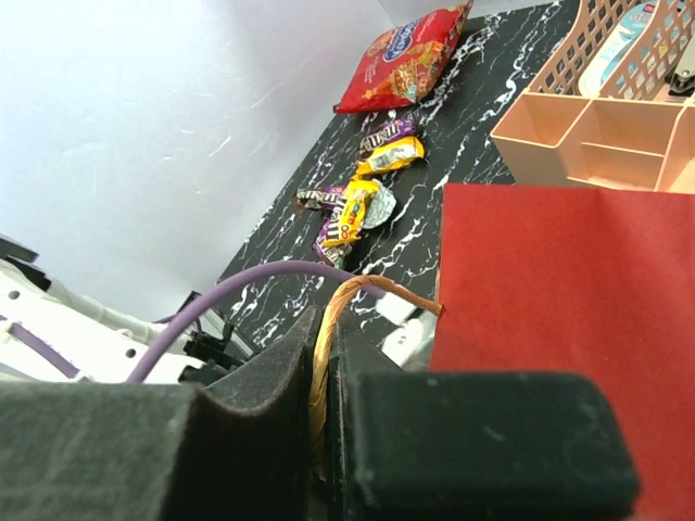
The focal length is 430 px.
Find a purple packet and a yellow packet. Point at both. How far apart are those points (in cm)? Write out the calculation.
Purple packet: at (399, 127), depth: about 69.2 cm
Yellow packet: at (394, 156), depth: about 66.0 cm
Offset in the image plane: about 5.7 cm
Depth offset = 69.2 - 66.0 = 3.2 cm
Total distance = sqrt(offset in the image plane^2 + depth offset^2) = sqrt(5.7^2 + 3.2^2) = 6.5 cm
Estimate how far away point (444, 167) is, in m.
0.616
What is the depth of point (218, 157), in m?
0.819
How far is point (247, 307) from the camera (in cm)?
73.7
